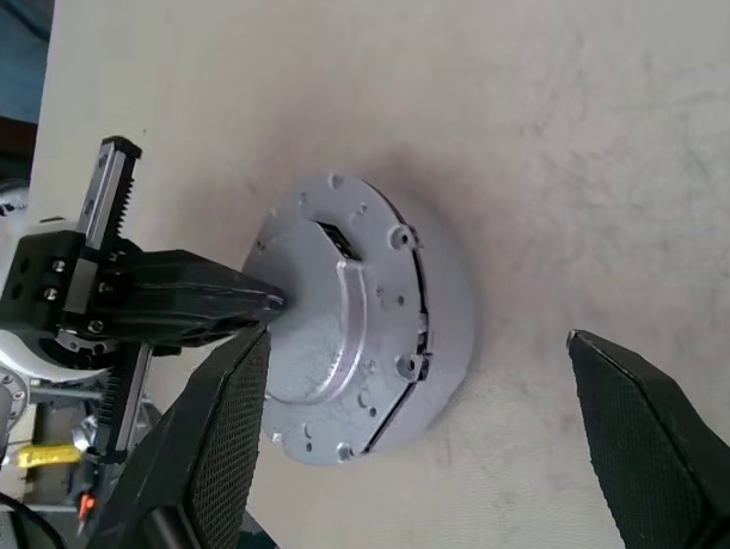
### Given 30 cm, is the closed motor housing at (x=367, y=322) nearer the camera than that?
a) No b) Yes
b

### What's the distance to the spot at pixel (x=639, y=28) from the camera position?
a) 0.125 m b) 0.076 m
a

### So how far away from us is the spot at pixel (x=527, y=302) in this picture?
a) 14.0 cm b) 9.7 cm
a

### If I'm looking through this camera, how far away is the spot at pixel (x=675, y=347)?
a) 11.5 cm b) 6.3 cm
a

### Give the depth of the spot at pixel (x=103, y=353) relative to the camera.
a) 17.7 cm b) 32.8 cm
a

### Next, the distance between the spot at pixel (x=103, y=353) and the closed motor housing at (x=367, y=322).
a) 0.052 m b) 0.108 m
b

